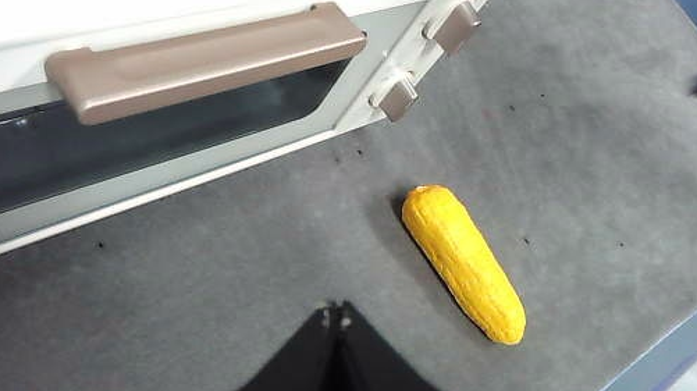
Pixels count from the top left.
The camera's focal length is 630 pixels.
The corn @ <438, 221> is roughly 4.0 cm across.
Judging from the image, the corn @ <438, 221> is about 13.7 cm long.
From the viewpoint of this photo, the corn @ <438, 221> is 47.1 cm away.
